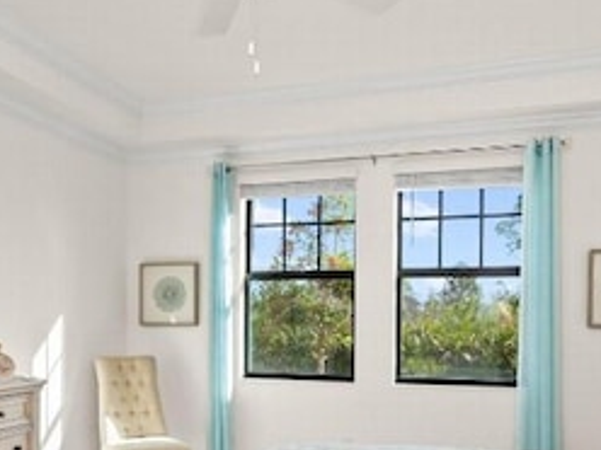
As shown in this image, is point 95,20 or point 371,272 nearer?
point 95,20

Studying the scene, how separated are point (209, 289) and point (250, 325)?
42 cm

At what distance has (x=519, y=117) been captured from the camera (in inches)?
173

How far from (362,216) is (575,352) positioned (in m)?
1.64

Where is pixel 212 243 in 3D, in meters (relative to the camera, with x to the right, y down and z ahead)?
(-0.65, 0.16, 4.94)

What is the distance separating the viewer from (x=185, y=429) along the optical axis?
4884mm

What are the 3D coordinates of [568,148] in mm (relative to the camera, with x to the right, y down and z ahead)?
(1666, -447, 4377)

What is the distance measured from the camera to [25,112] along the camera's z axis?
4174 millimetres

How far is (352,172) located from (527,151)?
1148 mm

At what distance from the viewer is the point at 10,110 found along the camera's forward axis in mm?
4060

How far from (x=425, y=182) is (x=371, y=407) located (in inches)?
62.1

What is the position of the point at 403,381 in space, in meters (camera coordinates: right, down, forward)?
(0.70, 1.09, 4.58)

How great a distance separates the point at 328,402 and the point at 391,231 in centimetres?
128

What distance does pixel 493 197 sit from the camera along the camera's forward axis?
464cm

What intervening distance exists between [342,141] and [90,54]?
5.71ft

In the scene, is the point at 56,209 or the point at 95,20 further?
the point at 56,209

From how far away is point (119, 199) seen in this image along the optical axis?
5172 mm

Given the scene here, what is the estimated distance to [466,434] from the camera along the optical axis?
14.3 feet

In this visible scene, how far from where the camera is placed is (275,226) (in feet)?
16.7

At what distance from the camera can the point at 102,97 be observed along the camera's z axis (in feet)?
14.9
